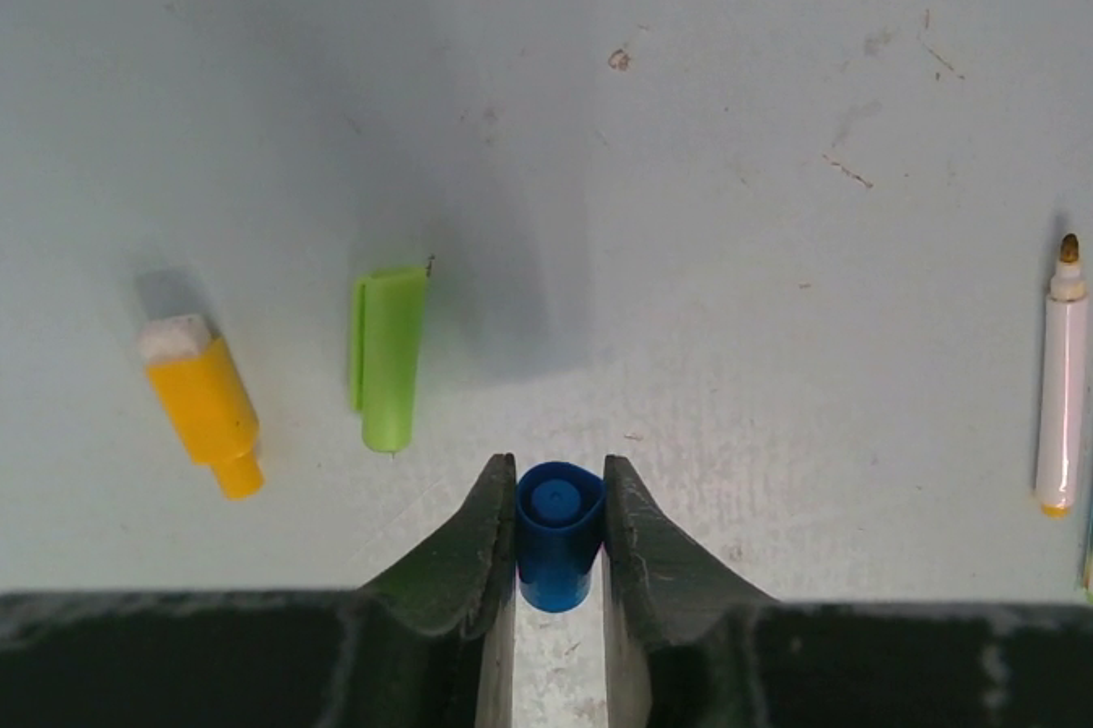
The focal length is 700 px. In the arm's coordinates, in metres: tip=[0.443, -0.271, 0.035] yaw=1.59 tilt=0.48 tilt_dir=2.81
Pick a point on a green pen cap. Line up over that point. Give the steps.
Green pen cap: pixel (386, 295)
Where the gripper would land: (549, 419)
Offset right in the picture ≈ -0.033 m
Offset up in the picture ≈ 0.037 m
Picture right, in the arm's axes = (cos(yaw), sin(yaw)) = (cos(1.59), sin(1.59)) = (-0.019, 1.000)
Picture up, in the arm's axes = (-sin(yaw), cos(yaw)) = (-1.000, -0.019)
Move = offset right × picture right + offset up × picture up = -0.033 × (-0.019, 1.000) + 0.037 × (-1.000, -0.019) = (-0.036, -0.034) m
New position = tip + move = (0.443, -0.271) + (-0.036, -0.034) = (0.407, -0.305) m
Length of the move = √((-0.036)² + (-0.034)²) = 0.050 m
Lined up before the move (within 0.02 m)? 0.050 ≥ 0.02, so no
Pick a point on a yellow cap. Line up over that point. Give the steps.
Yellow cap: pixel (239, 474)
Where the gripper would land: (549, 419)
Offset right in the picture ≈ -0.070 m
Offset up in the picture ≈ -0.003 m
Picture right, in the arm's axes = (cos(yaw), sin(yaw)) = (cos(1.59), sin(1.59)) = (-0.019, 1.000)
Picture up, in the arm's axes = (-sin(yaw), cos(yaw)) = (-1.000, -0.019)
Move = offset right × picture right + offset up × picture up = -0.070 × (-0.019, 1.000) + (-0.003) × (-1.000, -0.019) = (0.004, -0.070) m
New position = tip + move = (0.443, -0.271) + (0.004, -0.070) = (0.447, -0.341) m
Length of the move = √(0.004² + (-0.070)²) = 0.070 m
Lined up before the move (within 0.02 m)? 0.070 ≥ 0.02, so no
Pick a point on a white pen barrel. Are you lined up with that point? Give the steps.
White pen barrel: pixel (1064, 331)
Where the gripper would land: (549, 419)
Offset right in the picture ≈ 0.132 m
Offset up in the picture ≈ 0.016 m
Picture right, in the arm's axes = (cos(yaw), sin(yaw)) = (cos(1.59), sin(1.59)) = (-0.019, 1.000)
Picture up, in the arm's axes = (-sin(yaw), cos(yaw)) = (-1.000, -0.019)
Move = offset right × picture right + offset up × picture up = 0.132 × (-0.019, 1.000) + 0.016 × (-1.000, -0.019) = (-0.019, 0.132) m
New position = tip + move = (0.443, -0.271) + (-0.019, 0.132) = (0.424, -0.139) m
Length of the move = √((-0.019)² + 0.132²) = 0.133 m
Lined up (within 0.02 m)? 0.133 ≥ 0.02, so no
